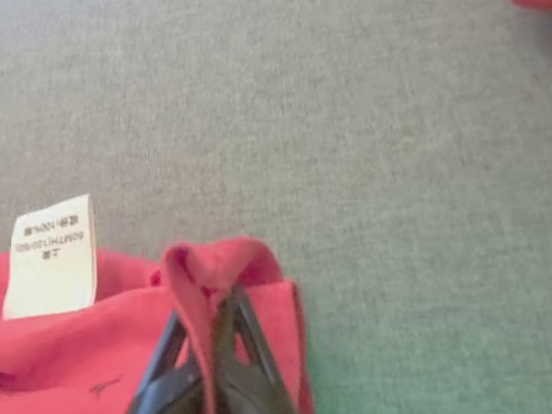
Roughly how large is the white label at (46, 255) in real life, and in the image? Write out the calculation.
Real size ≈ 2.9 cm
Edge pixels: (42, 210), (52, 313)
Size in the image = √((52 − 42)² + (313 − 210)²) = 103 px
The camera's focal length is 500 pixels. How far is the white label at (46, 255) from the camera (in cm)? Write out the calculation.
Depth = focal length × real size / size in the image = 500 × 2.9 / 103 = 14.1 cm
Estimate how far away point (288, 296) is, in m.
0.131
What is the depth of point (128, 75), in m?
0.208
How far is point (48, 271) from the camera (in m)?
0.131
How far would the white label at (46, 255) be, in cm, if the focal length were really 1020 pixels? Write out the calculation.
Depth = focal length × real size / size in the image = 1020 × 2.9 / 103 = 28.7 cm
